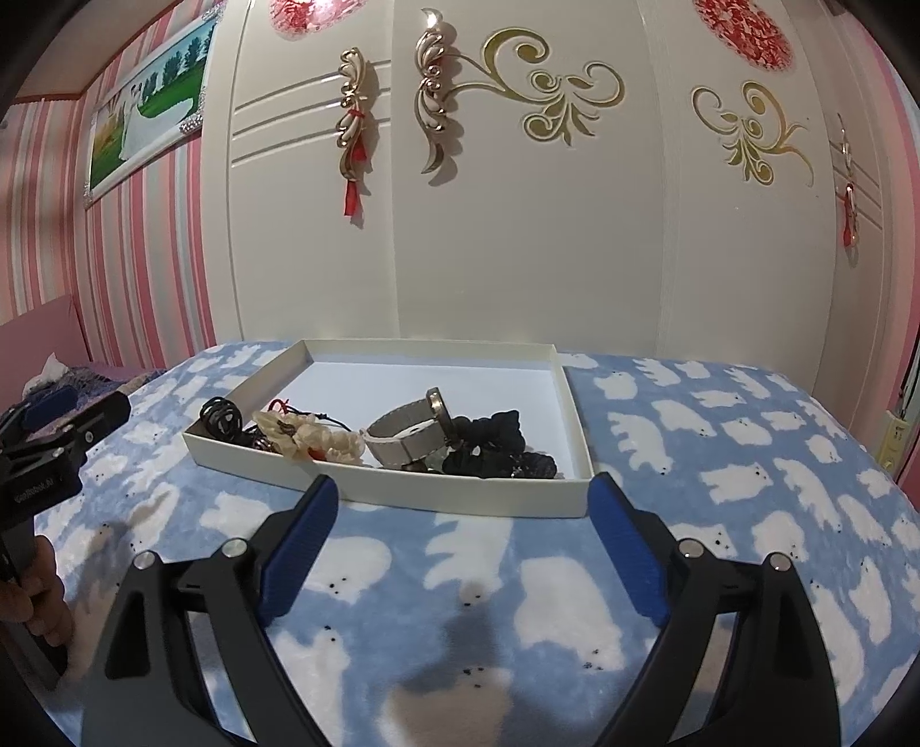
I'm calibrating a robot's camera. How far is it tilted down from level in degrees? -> 25
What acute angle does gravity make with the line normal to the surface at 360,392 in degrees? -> 1
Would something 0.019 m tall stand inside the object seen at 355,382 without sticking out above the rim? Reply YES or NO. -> YES
